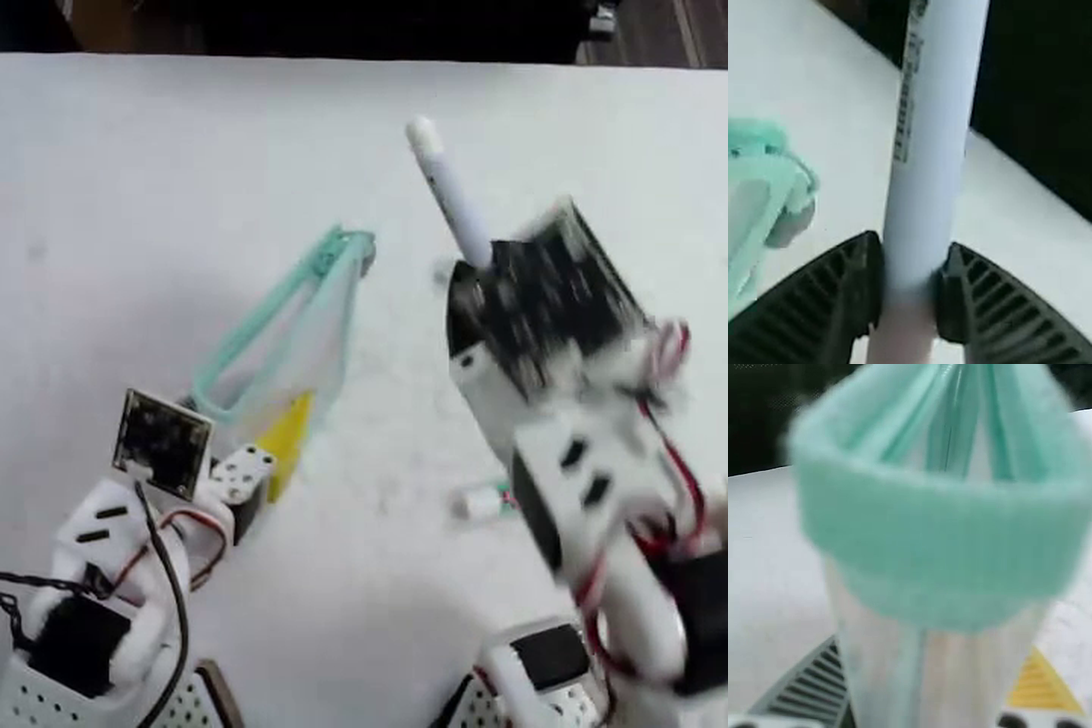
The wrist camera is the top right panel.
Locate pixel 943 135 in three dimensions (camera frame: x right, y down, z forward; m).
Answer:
(0.006, -0.009, 0.123)

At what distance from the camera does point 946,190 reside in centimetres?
12.8

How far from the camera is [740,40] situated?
0.523 m

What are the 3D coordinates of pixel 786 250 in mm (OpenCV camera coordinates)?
(-80, 44, 432)

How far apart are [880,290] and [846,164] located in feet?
1.184

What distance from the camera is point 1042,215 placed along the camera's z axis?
0.548m

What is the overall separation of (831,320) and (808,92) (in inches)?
16.82

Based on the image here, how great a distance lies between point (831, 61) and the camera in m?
0.550

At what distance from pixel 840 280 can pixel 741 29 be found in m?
0.449

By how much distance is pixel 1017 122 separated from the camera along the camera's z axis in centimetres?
70.1

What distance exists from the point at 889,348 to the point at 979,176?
41.3 cm

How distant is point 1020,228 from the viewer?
0.529 meters

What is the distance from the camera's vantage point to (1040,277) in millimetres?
508

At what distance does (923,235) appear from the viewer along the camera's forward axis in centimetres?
13.0

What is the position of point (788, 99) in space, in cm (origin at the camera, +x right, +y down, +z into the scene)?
(-9.4, -6.4, 50.8)

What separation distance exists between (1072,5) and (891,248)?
466 mm

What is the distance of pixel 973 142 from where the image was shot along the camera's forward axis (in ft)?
1.860
